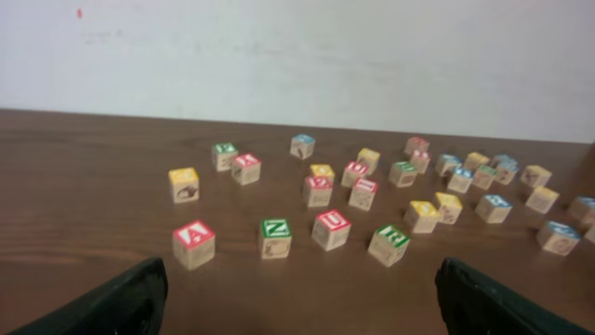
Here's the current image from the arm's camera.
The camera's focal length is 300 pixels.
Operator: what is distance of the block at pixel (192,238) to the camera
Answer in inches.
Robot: 11
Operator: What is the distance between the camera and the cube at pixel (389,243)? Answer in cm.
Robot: 33
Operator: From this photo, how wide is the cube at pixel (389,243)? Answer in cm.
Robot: 4
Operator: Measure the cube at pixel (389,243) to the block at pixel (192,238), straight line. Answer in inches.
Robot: 8
